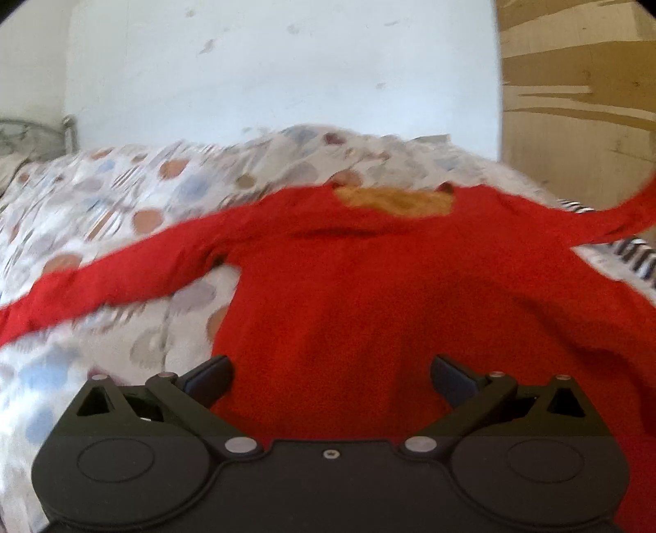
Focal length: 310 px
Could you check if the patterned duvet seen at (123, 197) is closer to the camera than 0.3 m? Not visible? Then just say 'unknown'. No.
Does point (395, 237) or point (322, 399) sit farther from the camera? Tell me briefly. The farther one is point (395, 237).
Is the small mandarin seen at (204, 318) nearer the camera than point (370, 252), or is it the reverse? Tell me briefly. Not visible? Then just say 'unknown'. unknown
